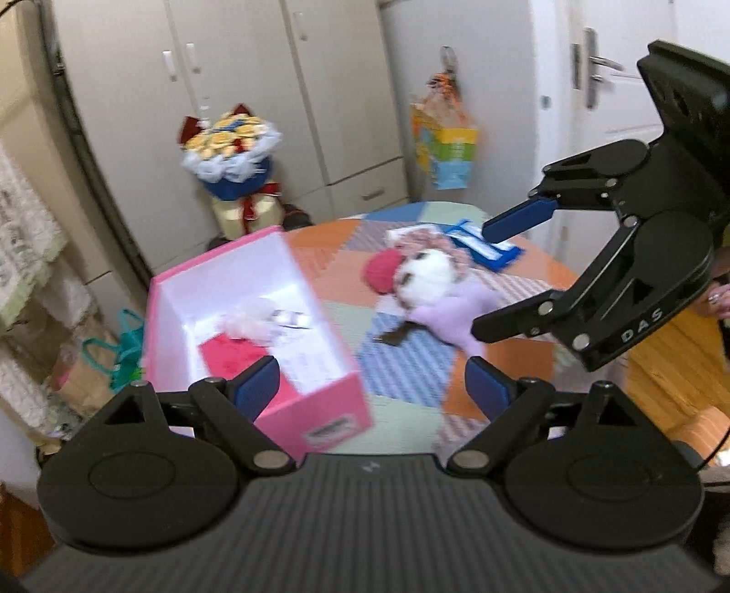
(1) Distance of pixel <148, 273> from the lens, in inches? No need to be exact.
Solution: That's 41 in.
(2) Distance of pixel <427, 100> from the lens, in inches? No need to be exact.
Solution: That's 37 in.
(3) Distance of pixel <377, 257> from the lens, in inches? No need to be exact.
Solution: That's 19 in.
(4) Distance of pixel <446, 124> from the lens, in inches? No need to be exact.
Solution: That's 34 in.
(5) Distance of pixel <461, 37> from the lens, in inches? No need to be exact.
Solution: That's 30 in.
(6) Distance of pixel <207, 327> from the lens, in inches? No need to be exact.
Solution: That's 19 in.
